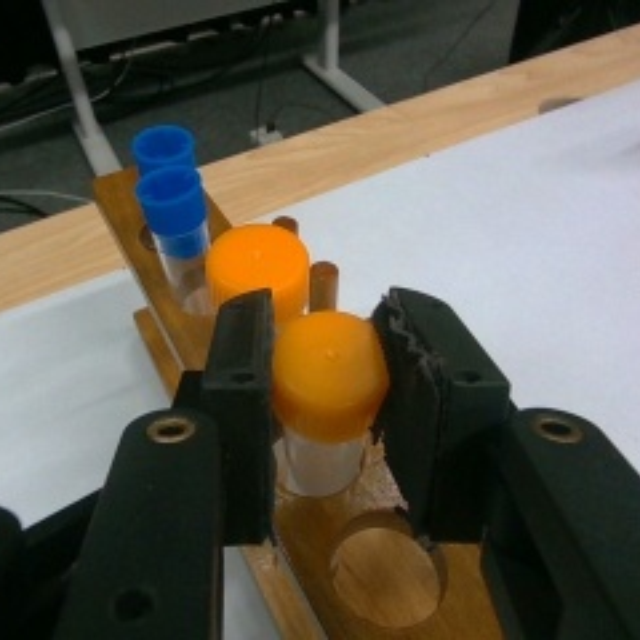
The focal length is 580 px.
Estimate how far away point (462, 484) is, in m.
0.077
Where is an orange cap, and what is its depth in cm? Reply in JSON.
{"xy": [257, 257], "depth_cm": 9.7}
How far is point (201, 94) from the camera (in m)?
1.769
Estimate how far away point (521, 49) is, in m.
1.421
